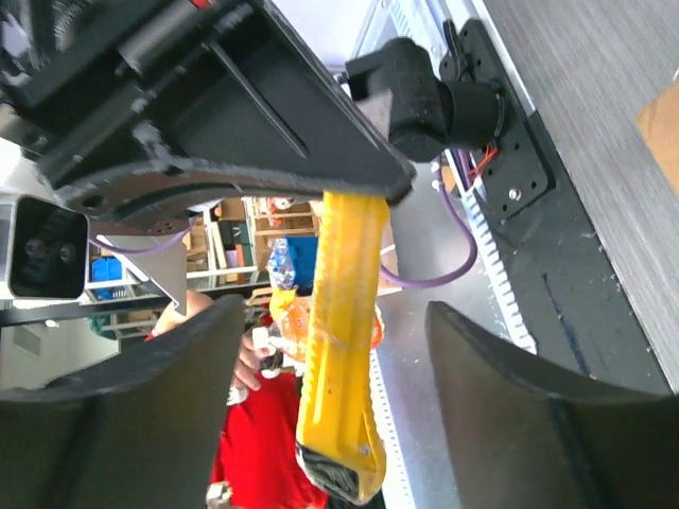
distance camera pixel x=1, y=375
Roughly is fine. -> 315 cm
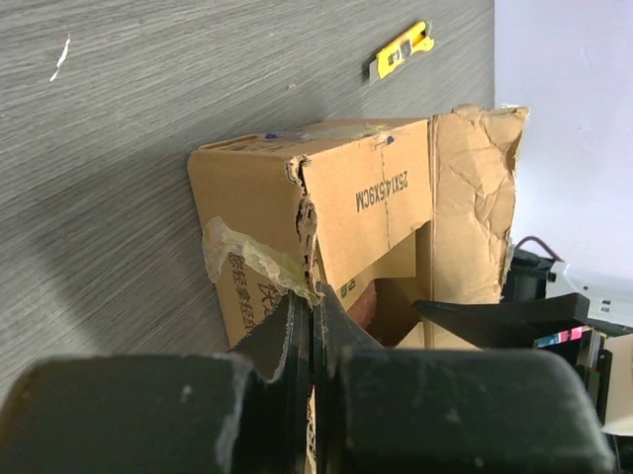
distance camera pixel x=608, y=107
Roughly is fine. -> 65 cm
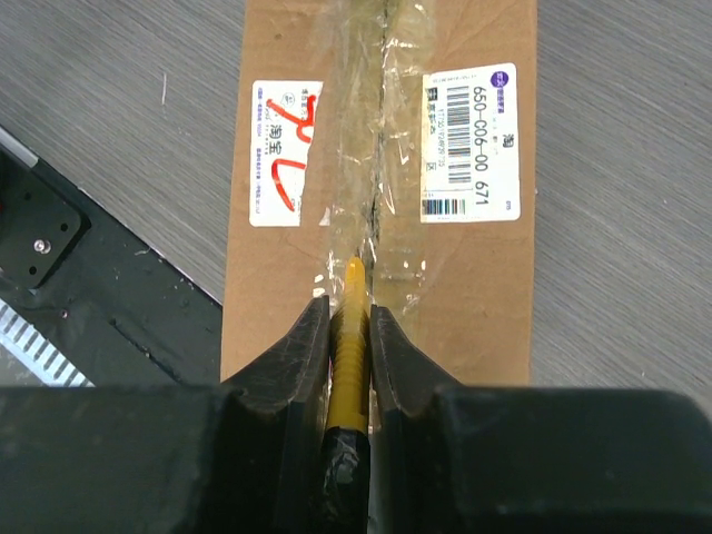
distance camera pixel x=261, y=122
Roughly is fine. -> 22 cm
